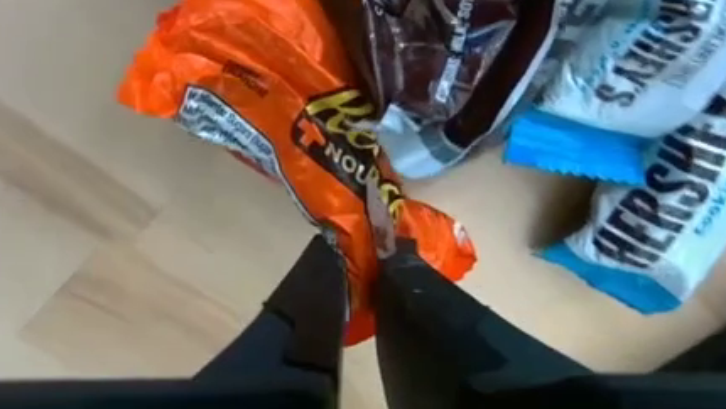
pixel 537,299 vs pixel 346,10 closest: pixel 346,10
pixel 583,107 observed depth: 0.11 m
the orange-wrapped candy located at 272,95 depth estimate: 0.09 m
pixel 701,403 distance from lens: 0.04 m
